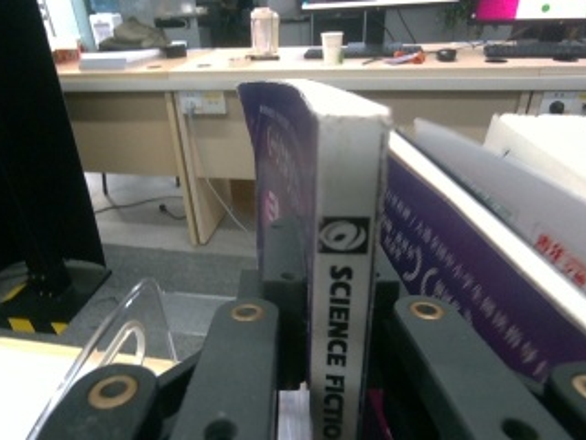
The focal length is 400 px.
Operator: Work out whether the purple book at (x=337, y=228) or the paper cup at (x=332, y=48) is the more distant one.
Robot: paper cup
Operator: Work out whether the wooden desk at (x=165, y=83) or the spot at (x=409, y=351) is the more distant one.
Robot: wooden desk at (x=165, y=83)
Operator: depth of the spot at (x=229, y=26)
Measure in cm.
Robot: 360.9
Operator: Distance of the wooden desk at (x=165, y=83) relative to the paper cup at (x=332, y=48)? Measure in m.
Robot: 0.599
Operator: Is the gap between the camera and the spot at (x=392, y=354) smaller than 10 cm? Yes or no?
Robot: Yes
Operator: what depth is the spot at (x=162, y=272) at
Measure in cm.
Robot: 159.4
